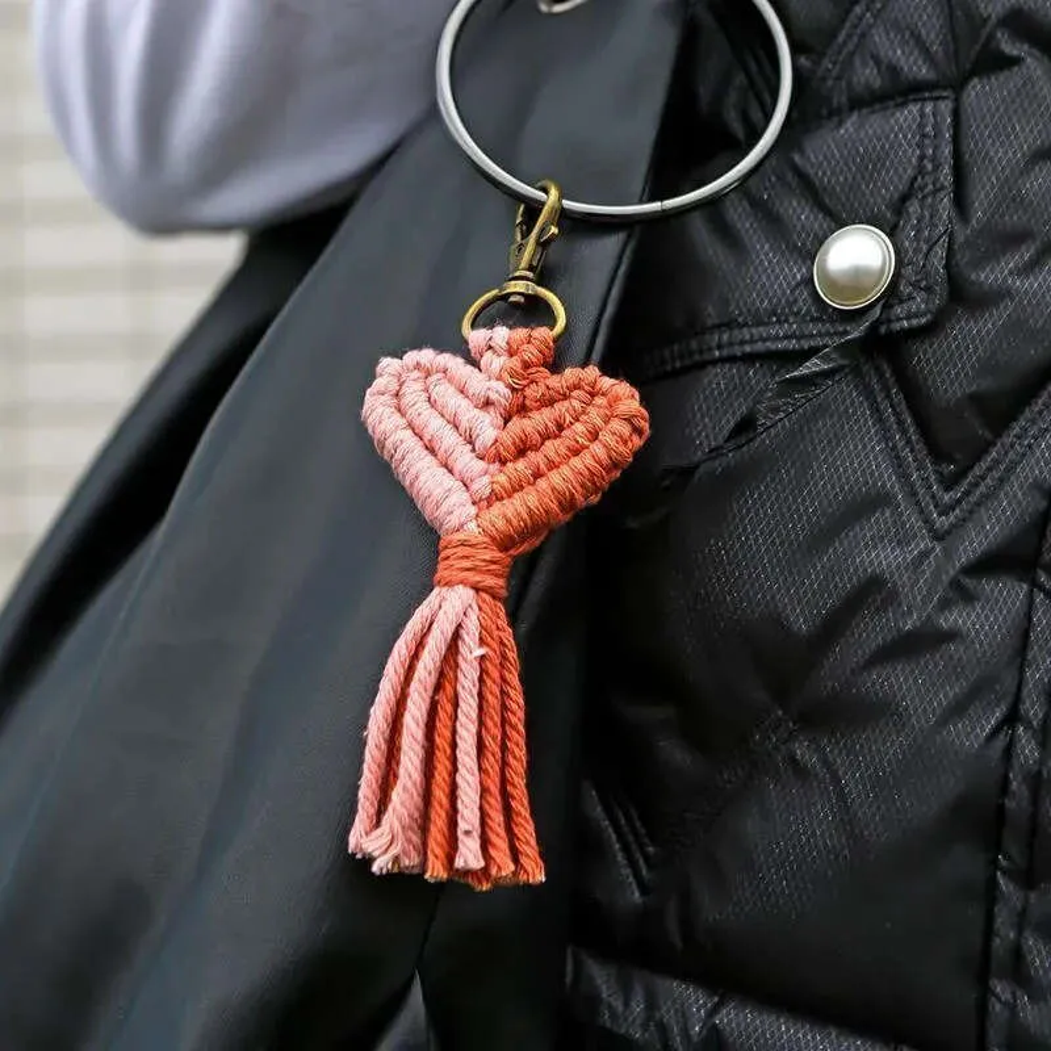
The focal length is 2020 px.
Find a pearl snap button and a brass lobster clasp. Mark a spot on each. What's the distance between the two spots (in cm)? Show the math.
Pearl snap button: pixel (854, 267), depth ≈ 39.2 cm
Brass lobster clasp: pixel (527, 263), depth ≈ 39.6 cm
Difference in the image plane ≈ 6.3 cm
Depth difference = 39.6 - 39.2 = 0.4 cm
Distance = √(difference in the image plane² + depth difference²) = √(6.3² + 0.4²) = 6.3 cm
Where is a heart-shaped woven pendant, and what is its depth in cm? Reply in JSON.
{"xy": [481, 519], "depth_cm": 37.3}
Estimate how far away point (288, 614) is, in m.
0.397
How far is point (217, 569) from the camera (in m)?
0.407
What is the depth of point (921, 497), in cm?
38.7
